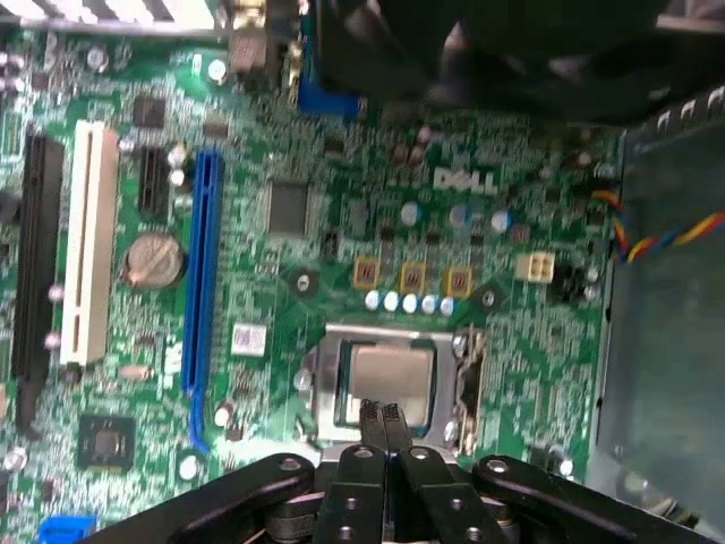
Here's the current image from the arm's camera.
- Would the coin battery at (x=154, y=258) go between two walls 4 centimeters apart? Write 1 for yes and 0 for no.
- 1
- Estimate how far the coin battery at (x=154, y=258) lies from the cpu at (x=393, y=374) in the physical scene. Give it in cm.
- Somewhere around 10.2 centimeters.
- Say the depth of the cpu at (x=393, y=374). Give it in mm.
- Maybe 177 millimeters.
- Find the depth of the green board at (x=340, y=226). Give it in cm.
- I'd estimate 17.9 centimeters.
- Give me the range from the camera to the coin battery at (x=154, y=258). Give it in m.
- Roughly 0.169 meters.
